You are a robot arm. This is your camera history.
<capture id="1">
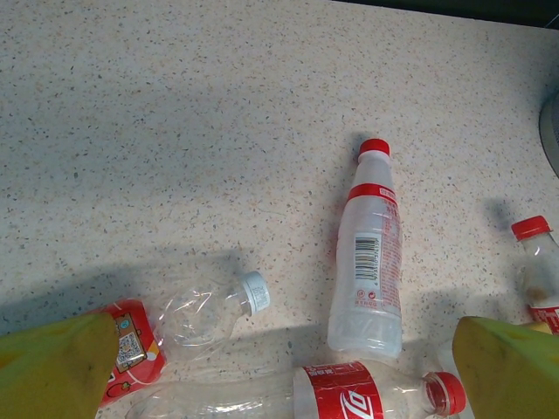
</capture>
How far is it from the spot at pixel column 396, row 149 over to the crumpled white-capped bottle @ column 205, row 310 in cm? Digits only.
26.2

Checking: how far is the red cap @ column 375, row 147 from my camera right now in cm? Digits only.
33.8

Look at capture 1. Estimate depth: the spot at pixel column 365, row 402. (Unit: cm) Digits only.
22.3

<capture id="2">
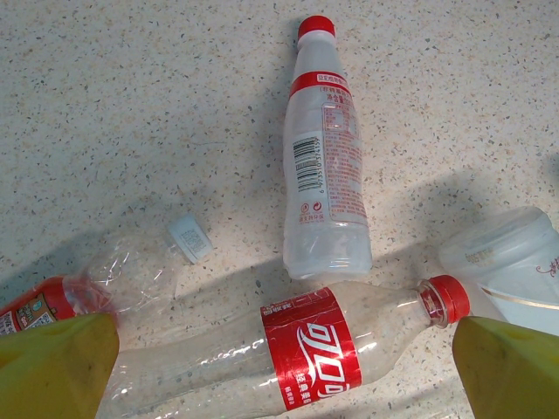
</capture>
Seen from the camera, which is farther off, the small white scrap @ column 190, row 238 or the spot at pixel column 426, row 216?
spot at pixel column 426, row 216

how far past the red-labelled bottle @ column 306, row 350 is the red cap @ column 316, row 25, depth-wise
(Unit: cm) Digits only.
8.2

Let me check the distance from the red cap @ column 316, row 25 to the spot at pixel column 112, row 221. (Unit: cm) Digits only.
21.9

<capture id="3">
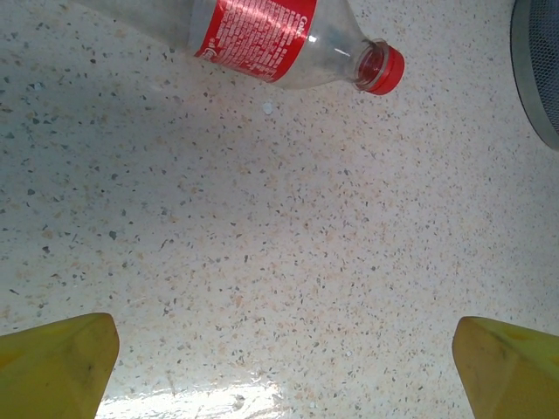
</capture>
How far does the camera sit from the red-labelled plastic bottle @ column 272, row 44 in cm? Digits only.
15.5

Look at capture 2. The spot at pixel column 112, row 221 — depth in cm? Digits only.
25.8

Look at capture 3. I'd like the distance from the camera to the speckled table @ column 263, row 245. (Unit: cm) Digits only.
20.6

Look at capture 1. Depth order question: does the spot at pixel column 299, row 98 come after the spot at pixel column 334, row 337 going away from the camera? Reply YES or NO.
YES

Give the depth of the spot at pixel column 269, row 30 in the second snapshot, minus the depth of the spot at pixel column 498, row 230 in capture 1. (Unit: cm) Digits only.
-7.8

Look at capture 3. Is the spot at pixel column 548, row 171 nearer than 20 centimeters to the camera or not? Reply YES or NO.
NO

